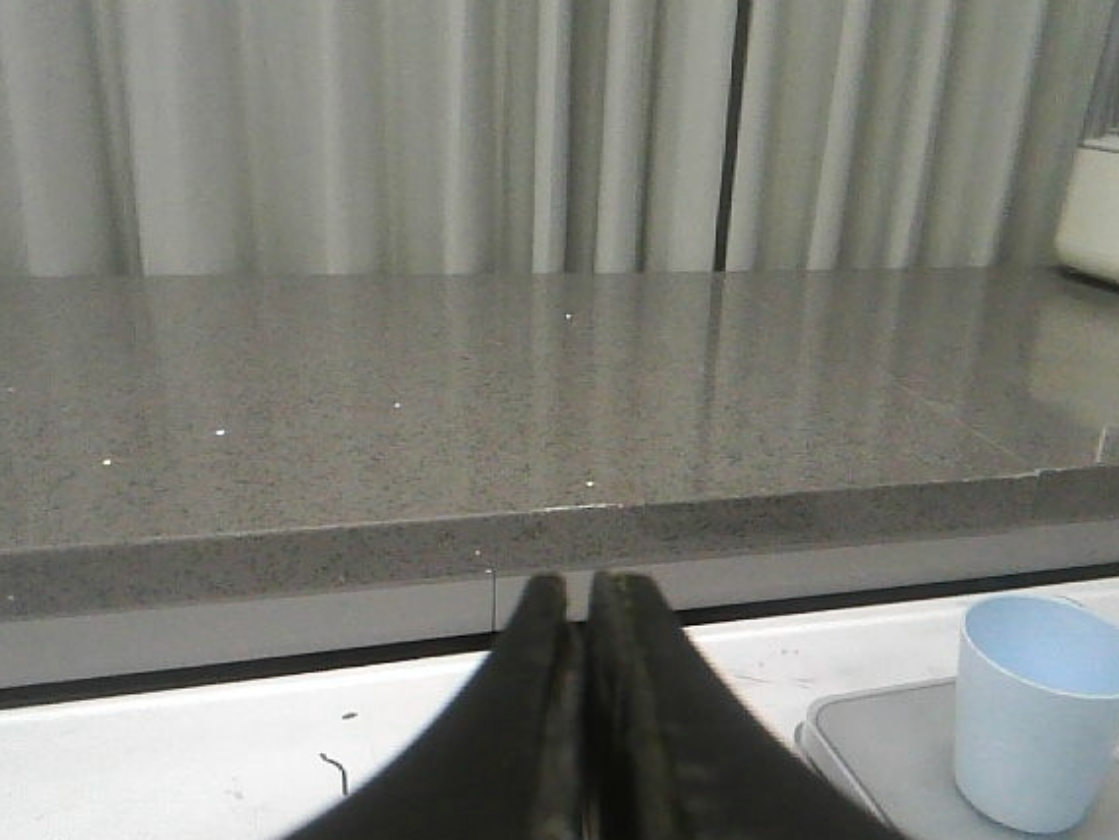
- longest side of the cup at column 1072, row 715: 10.3 cm
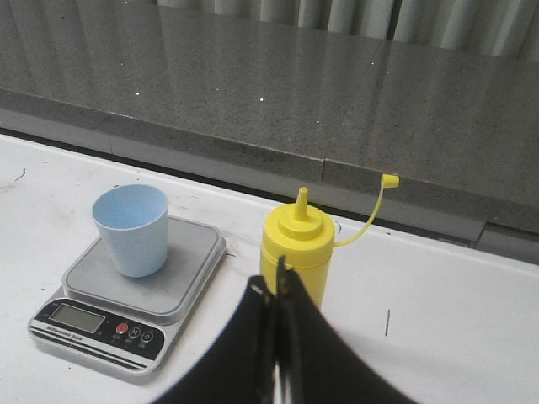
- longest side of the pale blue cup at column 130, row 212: 9.7 cm
